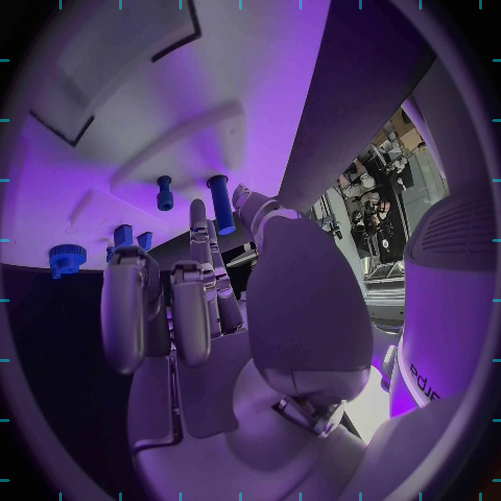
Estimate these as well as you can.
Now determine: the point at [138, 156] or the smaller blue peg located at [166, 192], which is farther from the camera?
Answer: the smaller blue peg located at [166, 192]
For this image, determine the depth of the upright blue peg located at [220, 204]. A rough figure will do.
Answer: 115 mm
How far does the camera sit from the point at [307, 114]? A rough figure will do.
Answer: 93 mm
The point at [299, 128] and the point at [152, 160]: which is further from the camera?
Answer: the point at [299, 128]
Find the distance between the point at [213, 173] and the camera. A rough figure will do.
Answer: 114 mm
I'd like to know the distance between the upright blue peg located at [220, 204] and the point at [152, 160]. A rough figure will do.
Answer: 61 mm
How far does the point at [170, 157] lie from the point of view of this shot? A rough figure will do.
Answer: 80 mm
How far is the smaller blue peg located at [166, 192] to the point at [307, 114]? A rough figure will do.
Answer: 128 mm
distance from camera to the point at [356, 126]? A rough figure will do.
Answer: 114 mm
